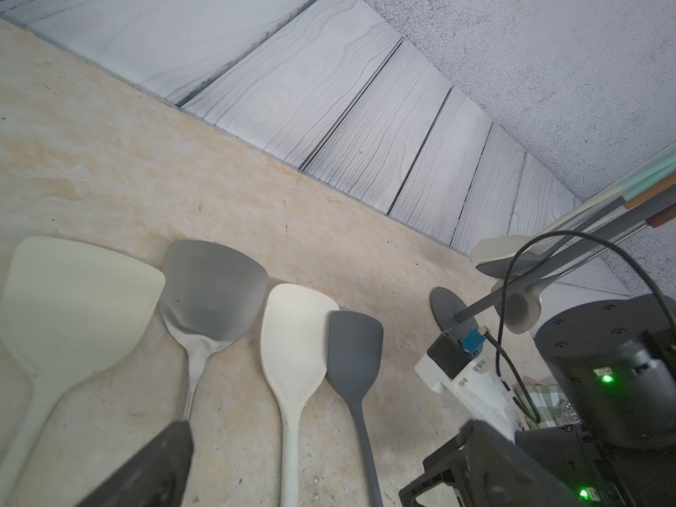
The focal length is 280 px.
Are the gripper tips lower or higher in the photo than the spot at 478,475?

higher

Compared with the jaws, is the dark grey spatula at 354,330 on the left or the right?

right

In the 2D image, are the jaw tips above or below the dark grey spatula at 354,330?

below

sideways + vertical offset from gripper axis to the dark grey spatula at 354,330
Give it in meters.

right 0.042 m / down 0.136 m

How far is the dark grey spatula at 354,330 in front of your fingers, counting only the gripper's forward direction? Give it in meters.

approx. 0.221 m

